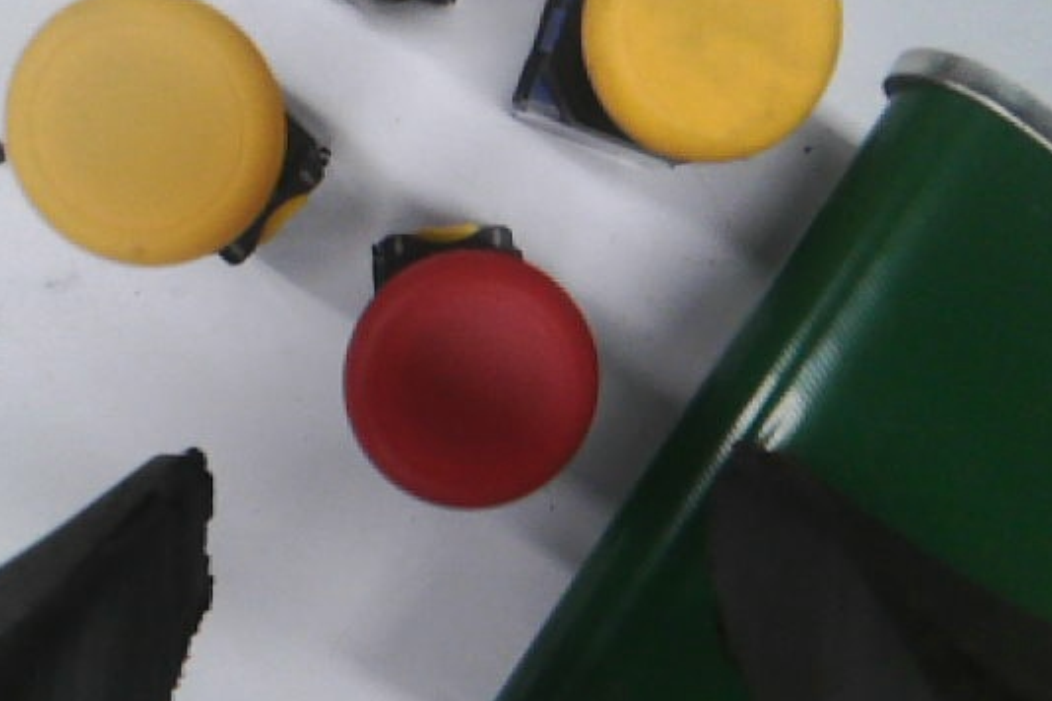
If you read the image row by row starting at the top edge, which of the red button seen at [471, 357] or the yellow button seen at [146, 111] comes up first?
the yellow button
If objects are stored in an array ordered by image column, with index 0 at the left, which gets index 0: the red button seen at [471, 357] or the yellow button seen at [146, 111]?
the yellow button
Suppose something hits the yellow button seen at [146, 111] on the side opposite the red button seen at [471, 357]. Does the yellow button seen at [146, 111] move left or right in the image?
right
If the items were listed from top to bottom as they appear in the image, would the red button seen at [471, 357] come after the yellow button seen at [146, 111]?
yes
